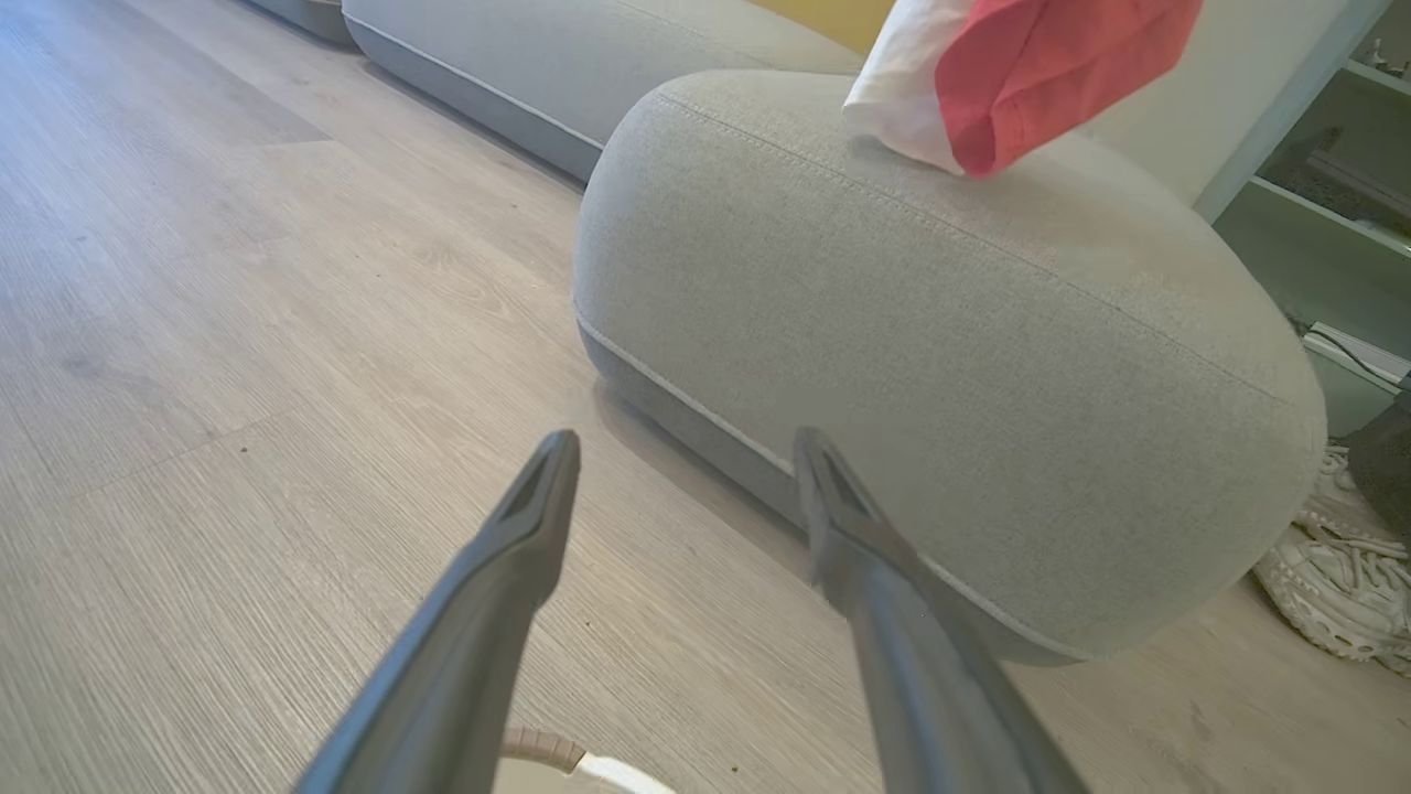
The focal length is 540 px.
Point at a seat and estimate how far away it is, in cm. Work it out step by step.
Pixel: (937, 365)
Opposite edges: (620, 124), (1273, 541)
Apparent size = sqrt((1273 - 620)**2 + (541 - 124)**2) = 775 px
Real size ~ 56.8 cm
Distance from the camera = focal length * real size / apparent size = 540 * 56.8 / 775 = 39.6 cm
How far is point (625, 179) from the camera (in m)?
0.470
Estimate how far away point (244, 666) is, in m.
0.346
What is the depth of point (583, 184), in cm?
110.1
